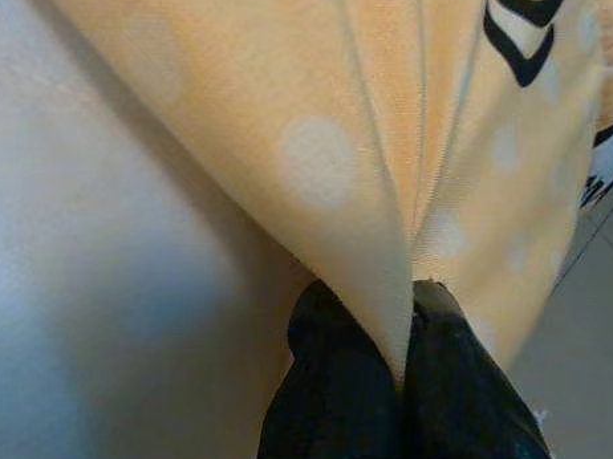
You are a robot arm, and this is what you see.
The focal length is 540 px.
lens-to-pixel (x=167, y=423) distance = 0.086 m
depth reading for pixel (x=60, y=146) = 0.075 m
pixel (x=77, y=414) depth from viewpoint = 0.078 m
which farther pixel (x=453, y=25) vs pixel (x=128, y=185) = Pixel (x=453, y=25)
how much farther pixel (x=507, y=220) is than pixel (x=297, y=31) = 0.061 m
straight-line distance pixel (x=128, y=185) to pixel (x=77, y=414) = 0.034 m
